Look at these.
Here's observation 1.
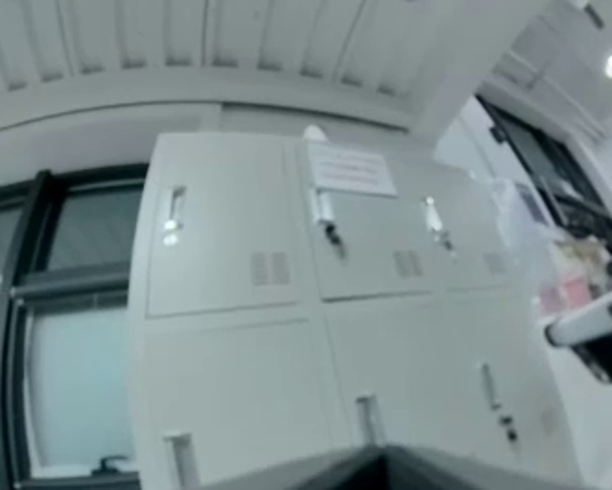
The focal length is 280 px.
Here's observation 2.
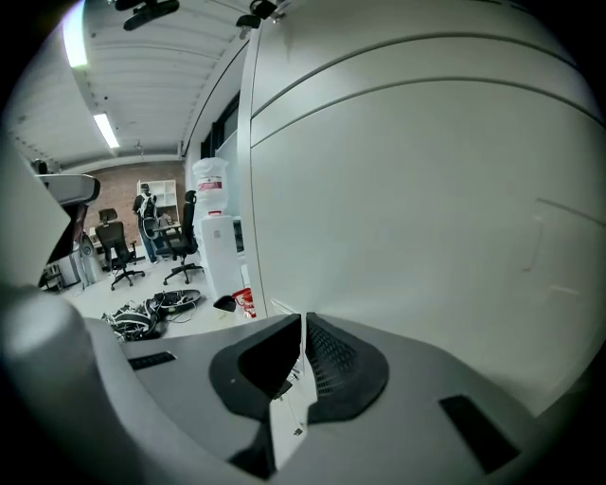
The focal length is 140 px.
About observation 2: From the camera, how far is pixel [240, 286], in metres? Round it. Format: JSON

{"answer_m": 1.28}

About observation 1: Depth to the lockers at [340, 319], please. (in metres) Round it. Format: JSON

{"answer_m": 0.47}

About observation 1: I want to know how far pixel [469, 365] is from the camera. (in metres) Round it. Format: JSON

{"answer_m": 0.45}

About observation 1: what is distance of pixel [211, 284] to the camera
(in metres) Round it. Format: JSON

{"answer_m": 0.47}

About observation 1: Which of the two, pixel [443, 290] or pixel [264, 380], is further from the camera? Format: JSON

{"answer": "pixel [443, 290]"}

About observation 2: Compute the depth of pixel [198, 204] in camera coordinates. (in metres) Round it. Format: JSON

{"answer_m": 1.02}

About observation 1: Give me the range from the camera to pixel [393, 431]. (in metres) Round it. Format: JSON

{"answer_m": 0.37}

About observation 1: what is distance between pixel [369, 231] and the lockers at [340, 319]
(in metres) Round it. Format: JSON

{"answer_m": 0.22}

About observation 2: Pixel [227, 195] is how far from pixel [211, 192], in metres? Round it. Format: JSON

{"answer_m": 0.16}

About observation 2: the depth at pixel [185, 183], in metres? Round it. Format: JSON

{"answer_m": 2.96}

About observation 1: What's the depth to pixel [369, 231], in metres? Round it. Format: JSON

{"answer_m": 0.59}

